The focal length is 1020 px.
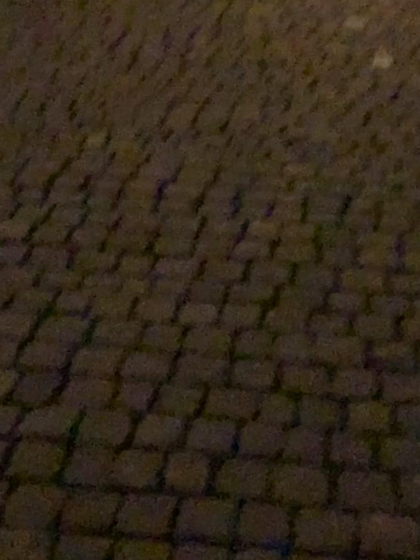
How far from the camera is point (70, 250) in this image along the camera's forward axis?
8.59ft

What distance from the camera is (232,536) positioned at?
1741 mm

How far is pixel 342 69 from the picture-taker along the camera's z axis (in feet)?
12.7

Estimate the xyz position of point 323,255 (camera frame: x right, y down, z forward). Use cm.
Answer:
(29, -6, 262)

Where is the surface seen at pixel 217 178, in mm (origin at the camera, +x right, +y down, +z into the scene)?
(24, -298, 3010)

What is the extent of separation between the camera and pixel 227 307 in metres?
2.38

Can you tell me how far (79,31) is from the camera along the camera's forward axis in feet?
14.2

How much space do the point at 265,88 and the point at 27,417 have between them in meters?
2.05

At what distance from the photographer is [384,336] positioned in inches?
89.7

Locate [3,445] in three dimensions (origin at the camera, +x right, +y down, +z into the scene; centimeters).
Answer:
(-39, 31, 195)

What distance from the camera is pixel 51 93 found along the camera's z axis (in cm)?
366

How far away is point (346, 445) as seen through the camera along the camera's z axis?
1.96m

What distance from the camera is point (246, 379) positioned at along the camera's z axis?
2.14 meters
